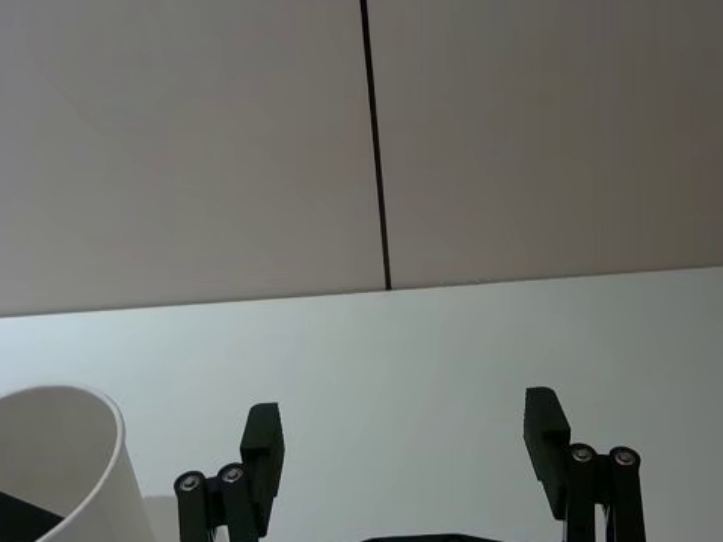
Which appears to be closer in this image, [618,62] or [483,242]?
[618,62]

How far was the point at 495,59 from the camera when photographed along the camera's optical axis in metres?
0.364

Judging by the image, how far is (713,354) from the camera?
0.393m

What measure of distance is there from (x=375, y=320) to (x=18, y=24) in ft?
0.983

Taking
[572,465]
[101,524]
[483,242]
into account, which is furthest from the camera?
[483,242]

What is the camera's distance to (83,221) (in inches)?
17.49

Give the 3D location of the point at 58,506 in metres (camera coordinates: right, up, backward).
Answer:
(-0.147, -0.114, -0.300)

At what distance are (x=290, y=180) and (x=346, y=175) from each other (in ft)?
0.130

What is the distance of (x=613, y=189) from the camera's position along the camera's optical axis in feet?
1.372

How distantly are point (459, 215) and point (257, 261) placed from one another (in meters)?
0.159

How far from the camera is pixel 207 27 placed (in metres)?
0.357

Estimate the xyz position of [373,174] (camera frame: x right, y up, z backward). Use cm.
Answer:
(0.9, 6.8, -41.6)

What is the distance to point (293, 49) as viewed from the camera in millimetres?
363

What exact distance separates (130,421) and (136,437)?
1.4 cm

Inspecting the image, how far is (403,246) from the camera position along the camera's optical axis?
1.487 ft

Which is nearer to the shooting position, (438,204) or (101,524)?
(101,524)

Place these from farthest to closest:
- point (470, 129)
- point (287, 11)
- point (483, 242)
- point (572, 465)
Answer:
point (483, 242) → point (470, 129) → point (287, 11) → point (572, 465)

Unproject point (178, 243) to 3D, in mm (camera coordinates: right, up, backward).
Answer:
(-138, 21, -455)

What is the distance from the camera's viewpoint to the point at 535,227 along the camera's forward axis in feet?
1.443

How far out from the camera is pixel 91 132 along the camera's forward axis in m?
0.401

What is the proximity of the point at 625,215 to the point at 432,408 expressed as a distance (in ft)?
0.672

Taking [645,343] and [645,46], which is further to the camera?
[645,343]

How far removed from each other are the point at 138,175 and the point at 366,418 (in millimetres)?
229
